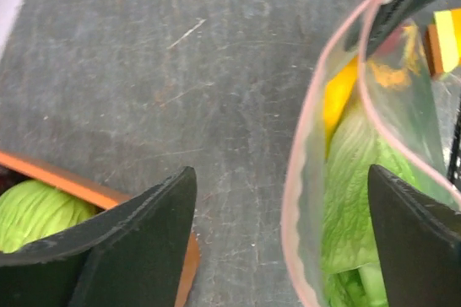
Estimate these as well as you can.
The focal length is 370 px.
(1) Side offset from my fingertips to the cabbage @ (36, 210)? I need it in centimeters. Round it.
Solution: 22 to the left
(2) What is the remaining forward travel for the fingers to reach the cabbage @ (36, 210)? I need it in centimeters. Round it. Digits only.
Solution: 7
